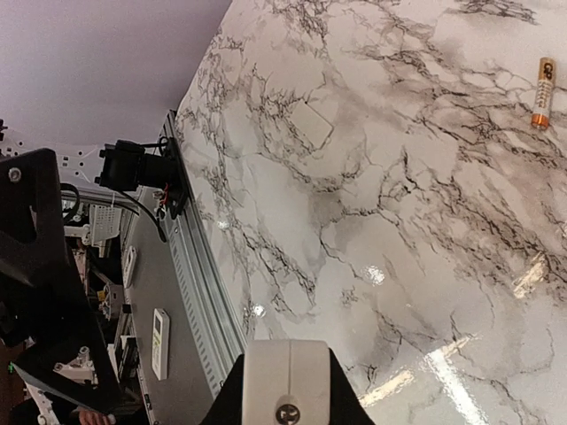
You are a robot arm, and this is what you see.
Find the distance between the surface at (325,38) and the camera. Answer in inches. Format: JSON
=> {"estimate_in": 10.9}
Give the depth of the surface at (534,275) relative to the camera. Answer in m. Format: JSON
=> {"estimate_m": 0.119}
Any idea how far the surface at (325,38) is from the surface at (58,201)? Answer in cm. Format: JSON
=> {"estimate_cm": 28.2}
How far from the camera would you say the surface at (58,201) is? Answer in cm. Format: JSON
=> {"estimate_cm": 10.0}
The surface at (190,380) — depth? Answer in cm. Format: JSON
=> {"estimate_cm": 41.5}
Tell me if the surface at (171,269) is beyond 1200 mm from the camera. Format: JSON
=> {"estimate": false}
